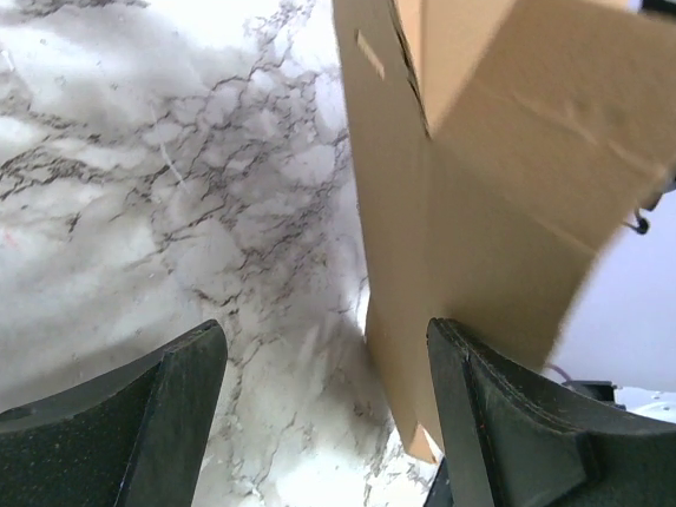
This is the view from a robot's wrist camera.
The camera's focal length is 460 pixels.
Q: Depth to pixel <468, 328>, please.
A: Close to 0.147 m.
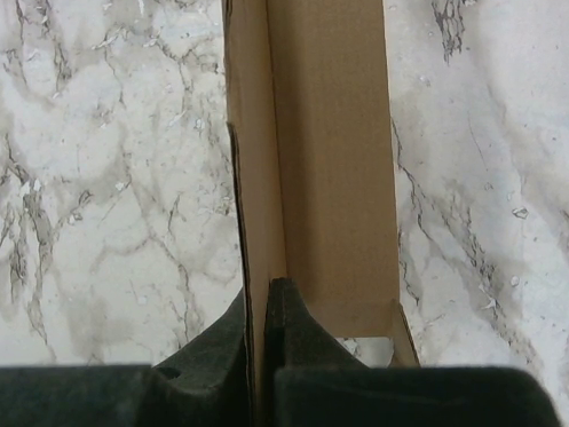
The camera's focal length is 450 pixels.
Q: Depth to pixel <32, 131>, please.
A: Close to 0.335 m.
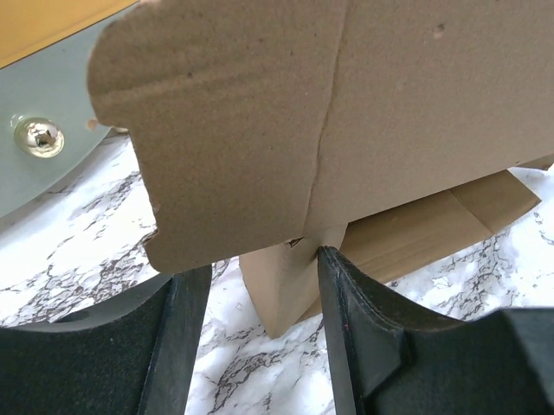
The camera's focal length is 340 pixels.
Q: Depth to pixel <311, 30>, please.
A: Close to 0.066 m.
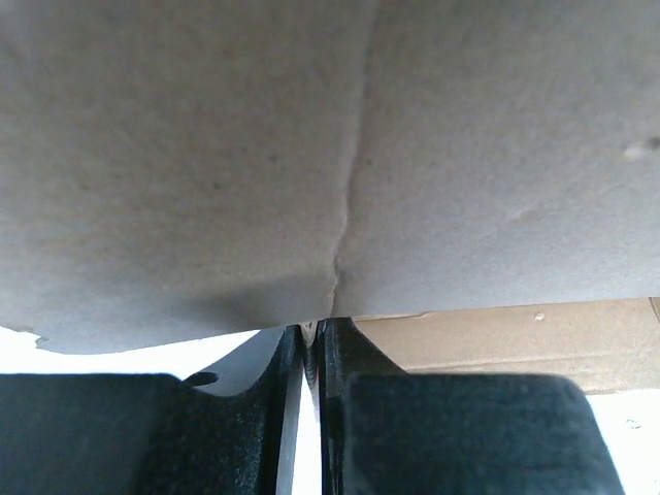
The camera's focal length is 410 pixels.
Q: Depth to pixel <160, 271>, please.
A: Close to 0.077 m.
